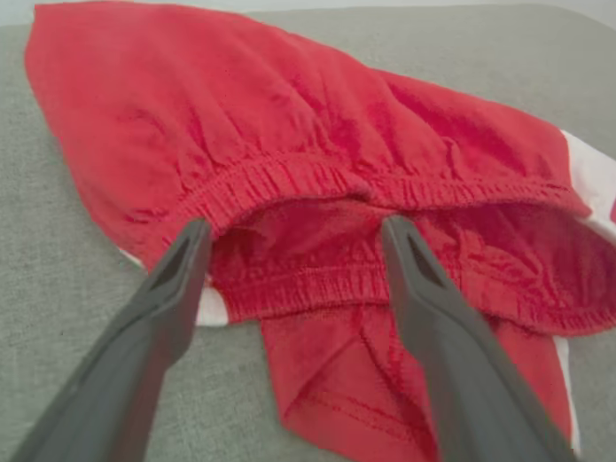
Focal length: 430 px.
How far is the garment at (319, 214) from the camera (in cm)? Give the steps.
Physical size ≈ 12.4 cm
Opposite edges: (268, 364), (370, 67)
Size in pixels = √((370 − 268)² + (364 − 67)²) = 314 px
Depth = focal length × physical size / size in pixels = 430 × 12.4 / 314 = 17.0 cm
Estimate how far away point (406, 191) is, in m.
0.160
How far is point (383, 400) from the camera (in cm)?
15.2
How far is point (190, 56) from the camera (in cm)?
16.2
